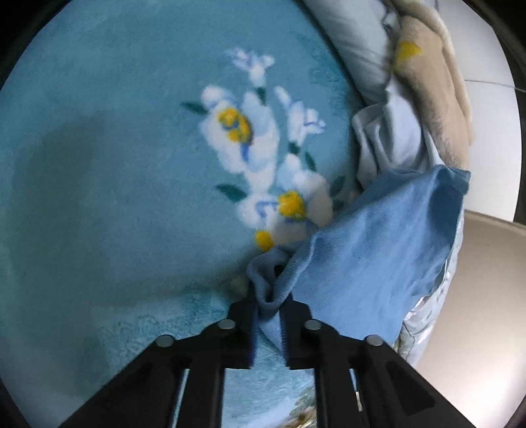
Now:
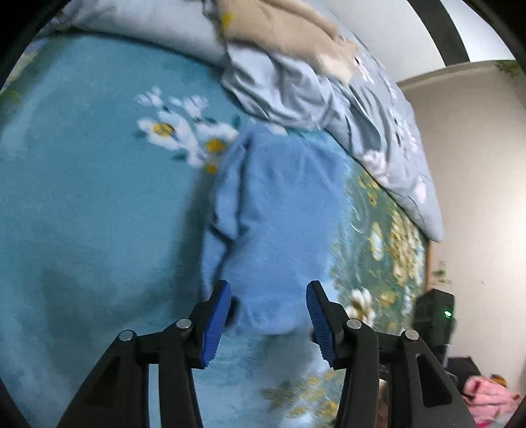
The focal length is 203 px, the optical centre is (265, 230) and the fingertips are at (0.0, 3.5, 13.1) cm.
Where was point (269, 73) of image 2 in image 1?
[410, 150]
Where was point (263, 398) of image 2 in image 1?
out of view
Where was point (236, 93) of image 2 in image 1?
[362, 144]
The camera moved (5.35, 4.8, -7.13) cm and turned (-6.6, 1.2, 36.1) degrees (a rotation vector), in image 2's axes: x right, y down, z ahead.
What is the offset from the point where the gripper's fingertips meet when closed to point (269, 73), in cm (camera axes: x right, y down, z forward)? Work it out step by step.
Match in image 1: (410, 150)
Lens distortion: too large to triangulate
Estimated depth ≈ 20.4 cm
Right of the camera ≈ 0.5 cm
Down from the camera ≈ -20.4 cm
From the fingertips = (right, down, depth) - fingertips = (0.5, -20.4, 20.4) - (0.0, 3.5, 13.1) = (0.5, -23.9, 7.3) cm
Between the fingers? no
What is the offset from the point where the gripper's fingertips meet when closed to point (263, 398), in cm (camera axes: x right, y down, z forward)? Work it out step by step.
Match in image 1: out of view, so can't triangulate
Estimated depth ≈ 20.8 cm
Right of the camera ≈ -0.3 cm
Down from the camera ≈ 23.1 cm
From the fingertips = (right, down, depth) - fingertips = (-0.3, 23.1, 20.8) - (0.0, 3.5, 13.1) = (-0.3, 19.6, 7.7) cm
Between the fingers? no
